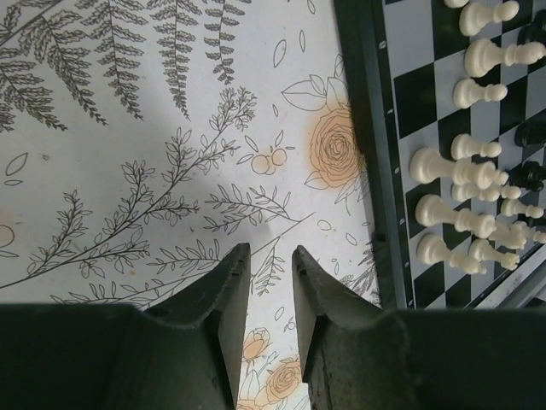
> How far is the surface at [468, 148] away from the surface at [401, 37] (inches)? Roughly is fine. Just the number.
3
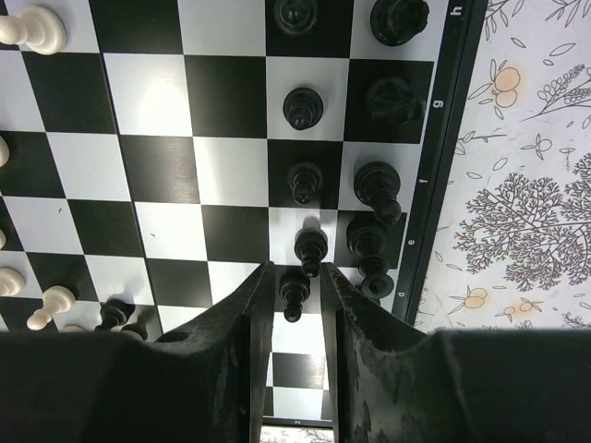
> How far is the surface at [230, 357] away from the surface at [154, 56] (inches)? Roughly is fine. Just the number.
5
